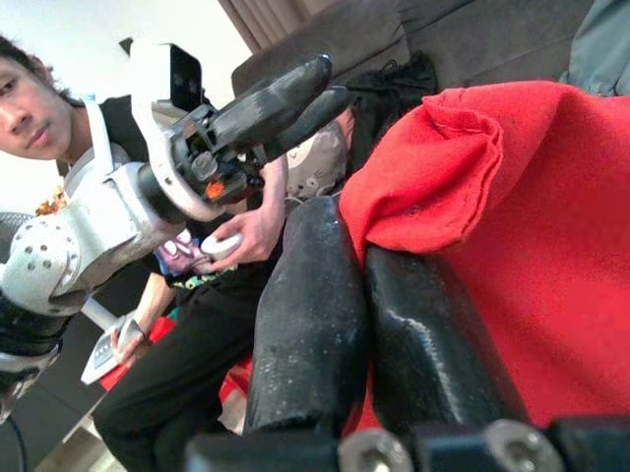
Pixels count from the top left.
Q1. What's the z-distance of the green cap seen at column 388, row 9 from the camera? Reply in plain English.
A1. There isn't a green cap in this view.

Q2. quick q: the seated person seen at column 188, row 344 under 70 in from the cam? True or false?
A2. true

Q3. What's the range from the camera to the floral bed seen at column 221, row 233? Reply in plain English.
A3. This photo doesn't show any floral bed.

